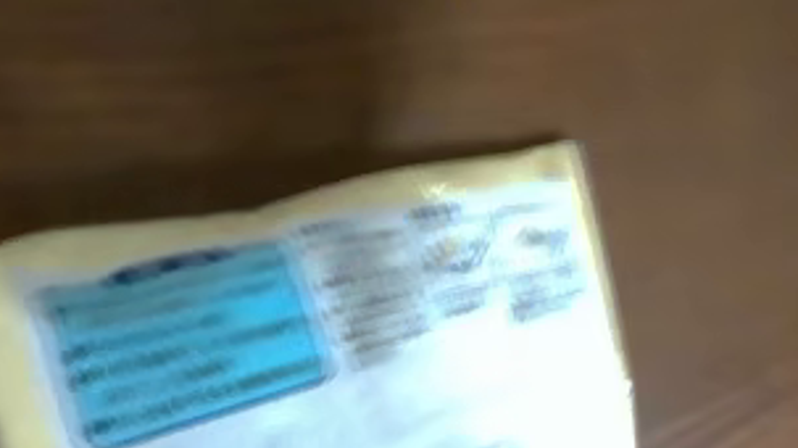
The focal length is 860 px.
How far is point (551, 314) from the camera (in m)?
0.253
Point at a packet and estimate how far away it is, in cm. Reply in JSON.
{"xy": [291, 388], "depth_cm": 18.8}
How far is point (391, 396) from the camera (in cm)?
20.8
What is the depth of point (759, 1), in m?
0.352
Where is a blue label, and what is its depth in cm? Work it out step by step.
Location: (185, 341)
Endpoints: (158, 262), (207, 417)
Apparent size = sqrt((207 - 158)**2 + (417 - 262)**2) = 163 px
Actual size ~ 3.3 cm
Depth = focal length * actual size / apparent size = 860 * 3.3 / 163 = 17.4 cm
